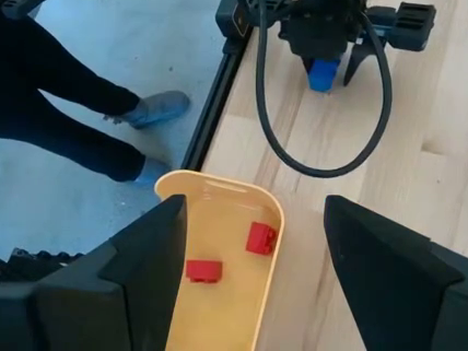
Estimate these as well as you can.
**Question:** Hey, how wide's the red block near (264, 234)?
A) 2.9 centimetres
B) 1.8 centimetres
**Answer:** A

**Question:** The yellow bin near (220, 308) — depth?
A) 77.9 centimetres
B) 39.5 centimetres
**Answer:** B

